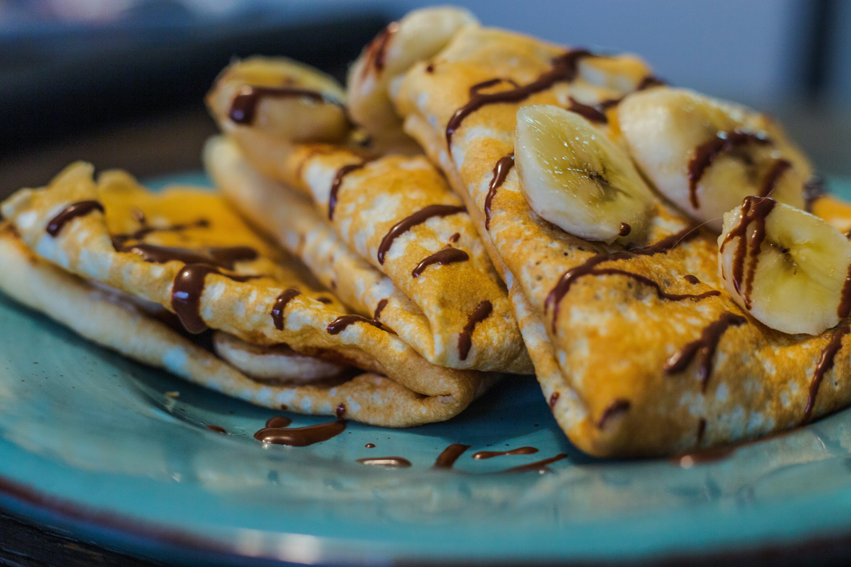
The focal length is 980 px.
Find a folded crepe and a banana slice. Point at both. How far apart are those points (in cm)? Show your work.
Folded crepe: at (373, 226), depth ≈ 22.9 cm
Banana slice: at (710, 152), depth ≈ 22.9 cm
Difference across the image ≈ 8.0 cm
Depth difference = 22.9 - 22.9 = 0.0 cm
Total distance = √(difference across the image² + depth difference²) = √(8.0² + 0.0²) = 8.0 cm
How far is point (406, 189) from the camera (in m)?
0.237
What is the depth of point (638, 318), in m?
0.192
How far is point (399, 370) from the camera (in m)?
0.215
